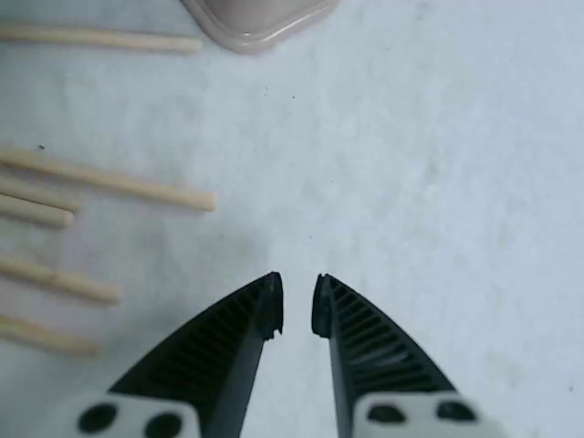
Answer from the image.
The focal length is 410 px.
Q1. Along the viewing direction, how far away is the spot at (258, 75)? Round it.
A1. approximately 20 centimetres

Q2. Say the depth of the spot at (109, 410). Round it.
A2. approximately 7 centimetres

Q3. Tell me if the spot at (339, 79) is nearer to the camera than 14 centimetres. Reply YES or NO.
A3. NO

